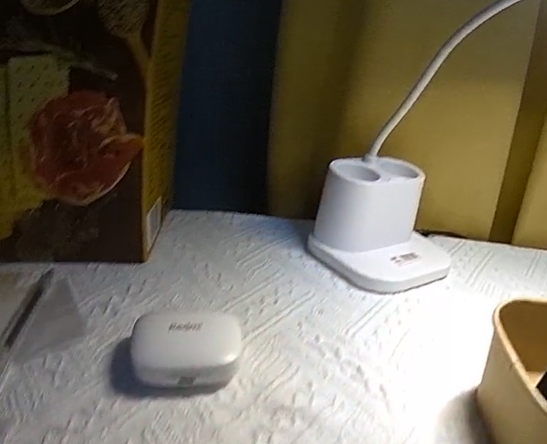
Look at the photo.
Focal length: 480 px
Report the depth value at the tan tray @ x=543, y=429. Use centimeters. Number only.
Answer: 15.7
Report the depth value at the point at x=44, y=434. Use centimeters. Number only.
Answer: 19.5
Report the depth value at the point at x=246, y=187. Use centimeters. Number only.
Answer: 48.3
Report the depth value at the point at x=355, y=129. Use centimeters. Number only.
Answer: 40.7
Report the depth value at the point at x=461, y=411. Use centimeters. Number only.
Answer: 22.6
Report the depth value at the point at x=328, y=124. Use centimeters. Number only.
Answer: 43.3
